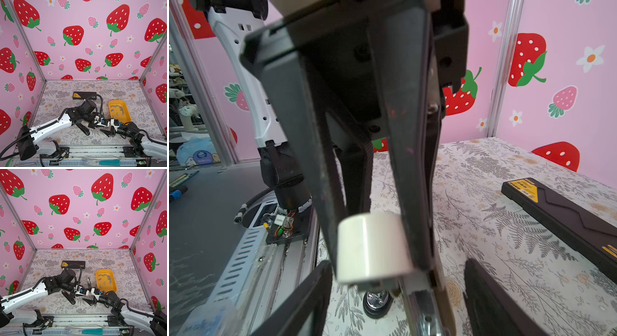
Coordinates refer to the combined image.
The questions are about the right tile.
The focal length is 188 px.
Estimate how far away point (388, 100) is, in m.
0.059
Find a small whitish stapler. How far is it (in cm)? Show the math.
Pixel: (371, 247)
Edge pixels: (337, 254), (407, 239)
Apparent span = sqrt((407 - 337)^2 + (254 - 239)^2) = 72 px
Real span ≈ 2.0 cm
Distance = focal length * real span / apparent span = 188 * 2.0 / 72 = 5.2 cm
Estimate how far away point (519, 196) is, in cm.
41.8
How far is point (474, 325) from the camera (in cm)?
8.3
